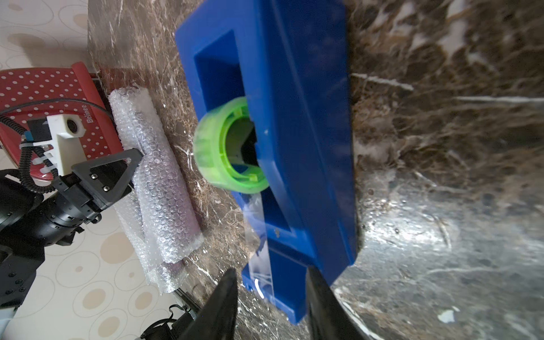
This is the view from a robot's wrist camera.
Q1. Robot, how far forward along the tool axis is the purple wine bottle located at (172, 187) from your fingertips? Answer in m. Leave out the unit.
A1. 0.193

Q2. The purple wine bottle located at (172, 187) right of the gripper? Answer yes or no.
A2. No

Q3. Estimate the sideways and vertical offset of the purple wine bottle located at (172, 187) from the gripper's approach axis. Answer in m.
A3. left: 0.157, then down: 0.071

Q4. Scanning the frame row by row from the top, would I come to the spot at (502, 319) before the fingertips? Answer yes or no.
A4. No

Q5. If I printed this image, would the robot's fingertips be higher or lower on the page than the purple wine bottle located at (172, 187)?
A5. Lower

